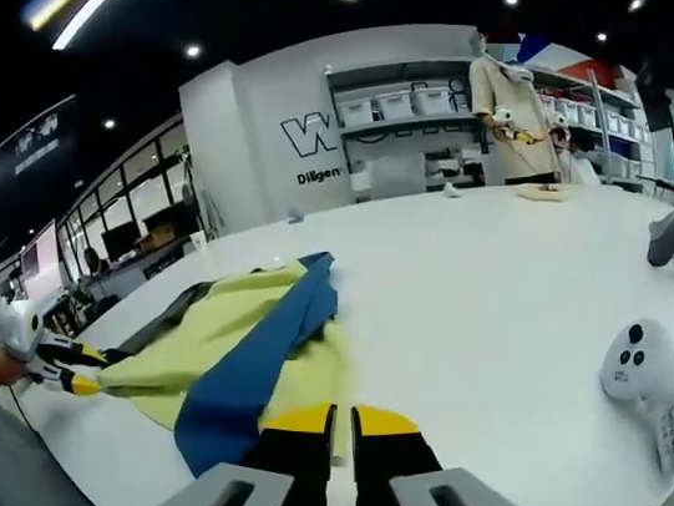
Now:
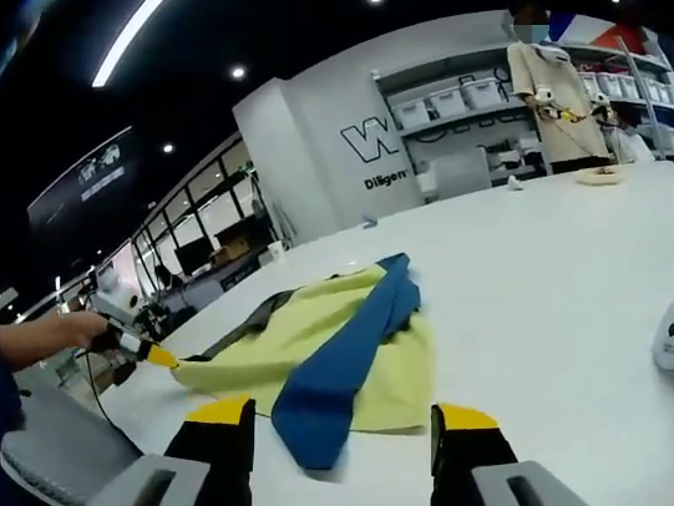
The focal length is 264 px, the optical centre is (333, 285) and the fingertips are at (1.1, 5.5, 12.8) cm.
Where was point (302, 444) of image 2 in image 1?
[204, 464]
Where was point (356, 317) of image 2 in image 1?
[268, 320]
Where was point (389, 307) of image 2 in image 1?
[302, 312]
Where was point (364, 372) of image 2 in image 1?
[271, 385]
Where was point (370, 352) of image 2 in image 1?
[278, 362]
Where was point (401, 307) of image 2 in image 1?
[316, 313]
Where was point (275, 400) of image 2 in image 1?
[178, 411]
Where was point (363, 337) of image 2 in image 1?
[273, 343]
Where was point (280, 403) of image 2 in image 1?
[182, 415]
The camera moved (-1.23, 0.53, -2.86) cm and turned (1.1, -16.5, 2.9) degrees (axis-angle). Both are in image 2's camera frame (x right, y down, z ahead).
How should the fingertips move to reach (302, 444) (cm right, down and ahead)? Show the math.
Match in image 1: (204, 464)
Lens distortion: too large to triangulate
Depth ≈ 18.3 cm
Right of the camera ≈ -2.5 cm
Down from the camera ≈ 12.8 cm
Offset = (right, down, depth) - fingertips = (-2.5, 12.8, 18.3) - (1.1, 5.5, 12.8) = (-3.6, 7.3, 5.5) cm
Between the fingers? no
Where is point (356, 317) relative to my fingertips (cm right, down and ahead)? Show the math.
Match in image 1: (268, 320)
Lens distortion: small
Without the rotation = (268, 320) rotated by (-1.1, 16.5, -2.9) degrees = (347, 325)
Shift in x = 347 - 356 = -9 px, too small to triangulate
Depth ≈ 32.4 cm
Right of the camera = (x - centre x) · depth / focal length = (356 - 333) · 32.4 / 264 = 2.8 cm
Down from the camera = (y - centre y) · depth / focal length = (317 - 285) · 32.4 / 264 = 3.9 cm
Offset = (right, down, depth) - fingertips = (2.8, 3.9, 32.4) - (1.1, 5.5, 12.8) = (1.7, -1.6, 19.6) cm
Between the fingers? no
